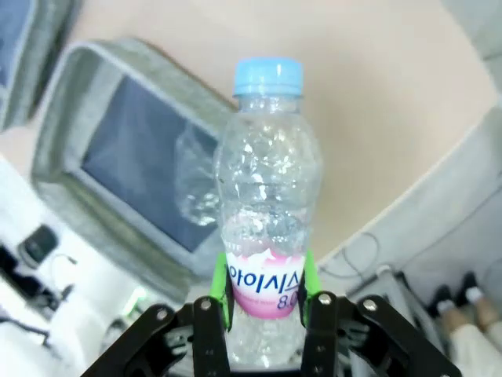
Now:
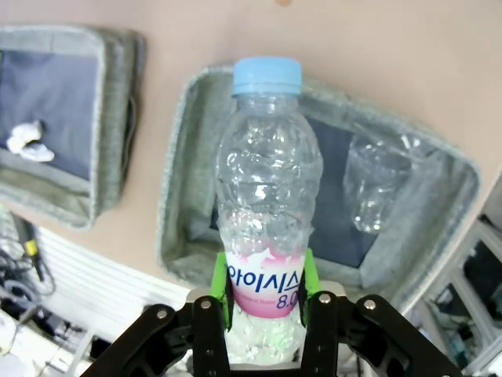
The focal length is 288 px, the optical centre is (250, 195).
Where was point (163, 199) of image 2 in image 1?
[38, 130]
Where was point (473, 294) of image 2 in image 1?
hidden
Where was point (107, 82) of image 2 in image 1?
[33, 29]
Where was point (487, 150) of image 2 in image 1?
[357, 198]
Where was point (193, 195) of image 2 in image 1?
[73, 136]
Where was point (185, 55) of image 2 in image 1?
[104, 21]
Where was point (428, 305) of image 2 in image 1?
hidden
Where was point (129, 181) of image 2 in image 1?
[39, 108]
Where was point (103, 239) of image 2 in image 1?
[13, 150]
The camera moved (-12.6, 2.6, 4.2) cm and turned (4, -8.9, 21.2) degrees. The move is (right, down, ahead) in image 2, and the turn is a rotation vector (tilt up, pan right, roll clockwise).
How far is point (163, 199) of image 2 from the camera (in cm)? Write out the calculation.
Match in image 1: (38, 130)
Lens distortion: too large to triangulate
Estimated depth ≈ 24.8 cm
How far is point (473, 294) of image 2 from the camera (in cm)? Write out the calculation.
Match in image 1: hidden, so can't triangulate
Estimated depth ≈ 106.3 cm
